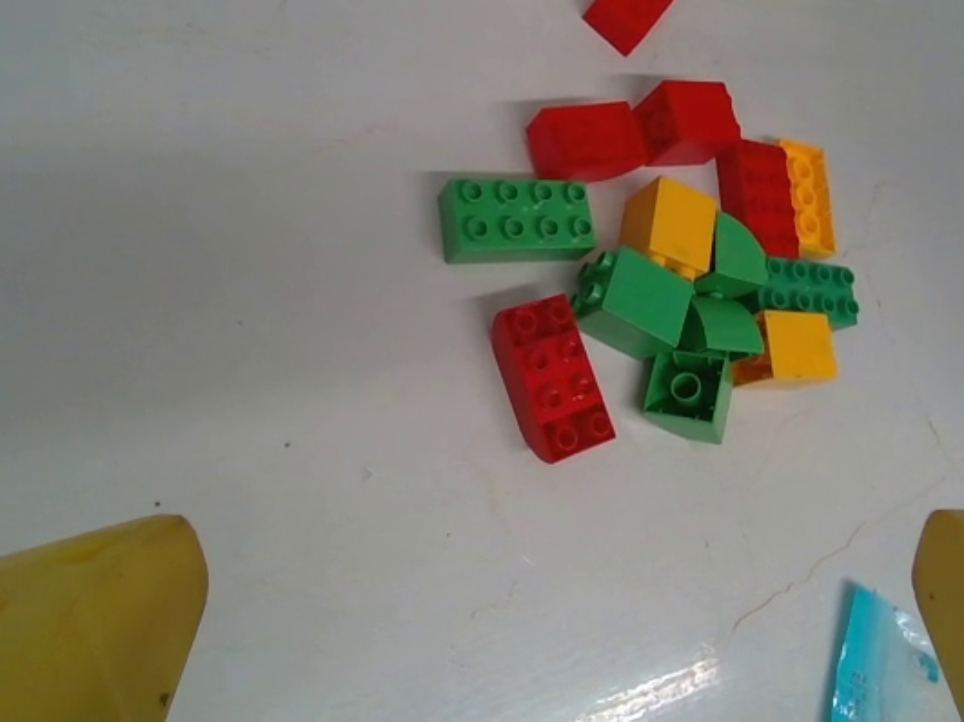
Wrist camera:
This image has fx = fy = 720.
If image x increased to the left instead, would the x of the yellow brick at column 667, row 218 minus the x of the green brick at column 494, row 218 be negative or positive?
Answer:
negative
Suppose the green brick at column 494, row 218 stays put and the yellow brick at column 667, row 218 is blown away from it. Would the yellow brick at column 667, row 218 drift to the right in the photo?
Answer:
yes
